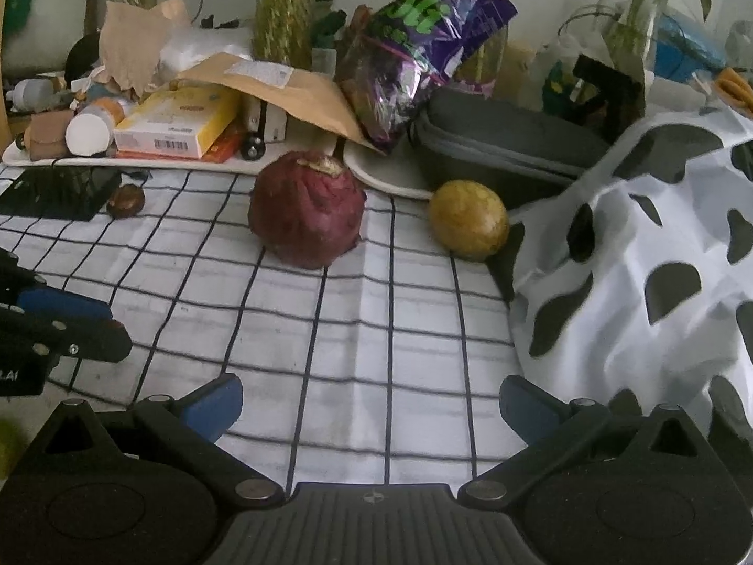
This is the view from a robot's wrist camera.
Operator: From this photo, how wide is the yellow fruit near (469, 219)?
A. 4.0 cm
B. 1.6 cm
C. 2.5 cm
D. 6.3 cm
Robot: D
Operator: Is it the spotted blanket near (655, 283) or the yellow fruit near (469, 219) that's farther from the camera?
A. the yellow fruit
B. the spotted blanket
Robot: A
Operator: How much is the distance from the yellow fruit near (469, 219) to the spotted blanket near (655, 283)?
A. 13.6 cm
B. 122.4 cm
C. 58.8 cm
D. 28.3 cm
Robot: A
